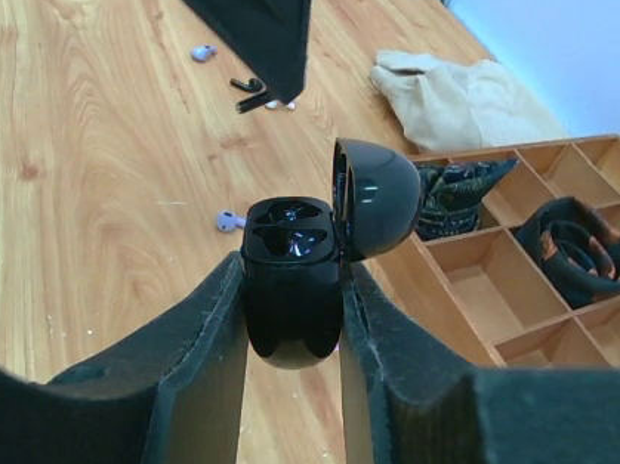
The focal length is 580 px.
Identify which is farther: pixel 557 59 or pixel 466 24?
pixel 466 24

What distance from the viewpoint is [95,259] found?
1.278ft

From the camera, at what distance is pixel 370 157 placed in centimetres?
12.0

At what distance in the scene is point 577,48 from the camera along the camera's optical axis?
694 millimetres

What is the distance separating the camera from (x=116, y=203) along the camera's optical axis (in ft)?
1.394

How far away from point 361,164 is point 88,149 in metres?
0.387

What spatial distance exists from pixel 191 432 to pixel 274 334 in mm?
41

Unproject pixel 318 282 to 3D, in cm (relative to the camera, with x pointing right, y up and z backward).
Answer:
(0.2, -1.0, -11.2)

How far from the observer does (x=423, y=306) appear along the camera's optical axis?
1.369ft

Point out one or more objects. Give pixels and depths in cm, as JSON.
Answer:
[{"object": "cloth", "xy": [465, 101], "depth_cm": 55.4}, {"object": "black charging case", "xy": [292, 337], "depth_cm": 11.7}]

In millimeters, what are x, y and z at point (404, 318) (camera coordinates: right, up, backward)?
(16, -15, -101)

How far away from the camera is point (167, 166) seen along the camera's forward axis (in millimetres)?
465

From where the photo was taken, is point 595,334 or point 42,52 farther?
point 42,52

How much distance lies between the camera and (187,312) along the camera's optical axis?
0.341 ft

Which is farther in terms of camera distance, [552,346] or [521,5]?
[521,5]

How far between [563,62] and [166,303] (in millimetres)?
597

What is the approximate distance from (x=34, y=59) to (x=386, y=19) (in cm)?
45.6

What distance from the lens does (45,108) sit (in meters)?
0.470
